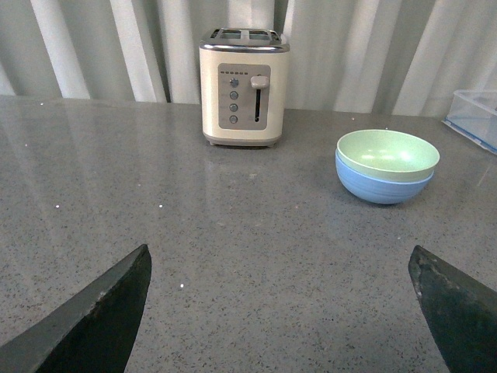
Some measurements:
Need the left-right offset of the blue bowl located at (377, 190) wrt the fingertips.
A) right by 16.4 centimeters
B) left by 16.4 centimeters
A)
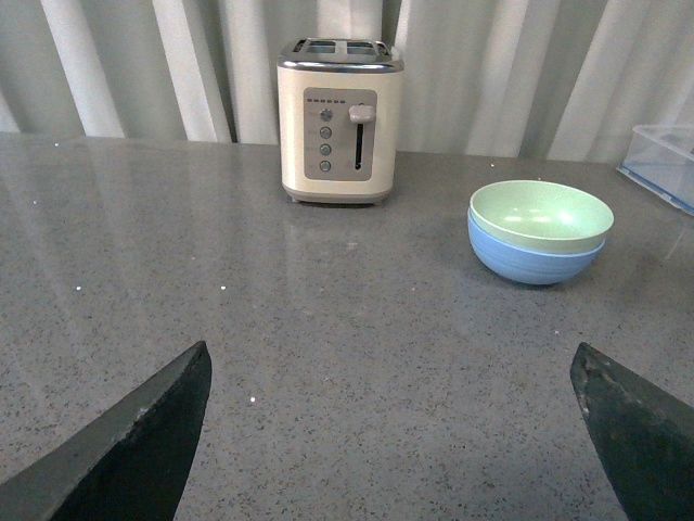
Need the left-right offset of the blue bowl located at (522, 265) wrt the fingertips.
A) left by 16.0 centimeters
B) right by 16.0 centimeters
B)
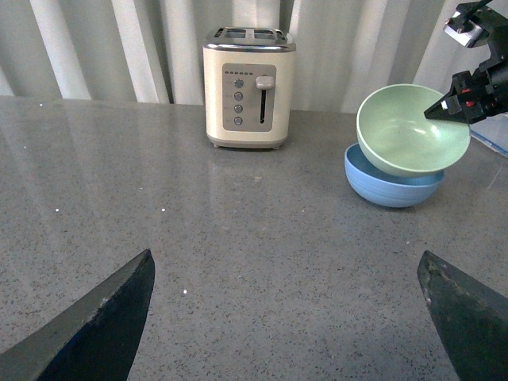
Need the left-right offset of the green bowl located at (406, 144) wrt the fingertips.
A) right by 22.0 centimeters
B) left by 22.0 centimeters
A)
